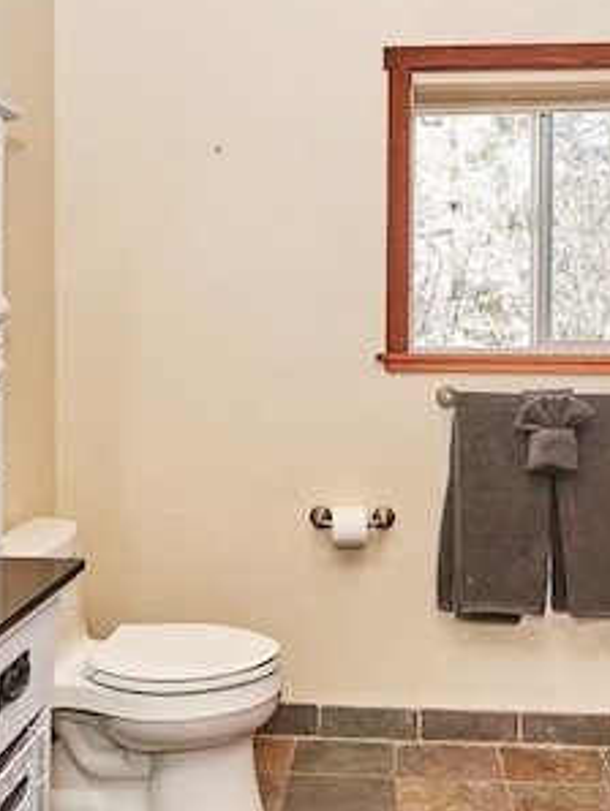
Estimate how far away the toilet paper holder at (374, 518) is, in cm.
259.8
